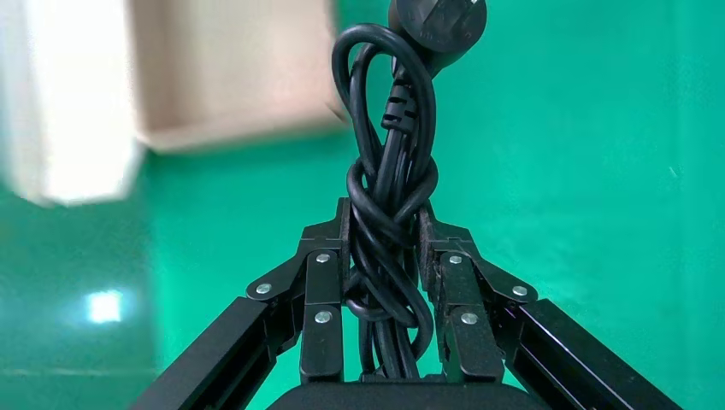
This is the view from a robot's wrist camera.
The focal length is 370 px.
Along the camera's viewing axis, the point at <129, 67> is 34.0 centimetres out.
The box located at <231, 77> is at a depth of 36.1 centimetres.
The direct distance between the box located at <231, 77> and the point at <127, 231> works out to 19.5 centimetres.
The distance of the point at <601, 195> from the point at <548, 78> is about 10.9 centimetres.
Of the point at <532, 81> and the point at <127, 231>, the one sitting further away is the point at <127, 231>.
The point at <283, 188> sits 35.8 centimetres from the camera.
The point at <601, 195> sits 31.2 centimetres from the camera.
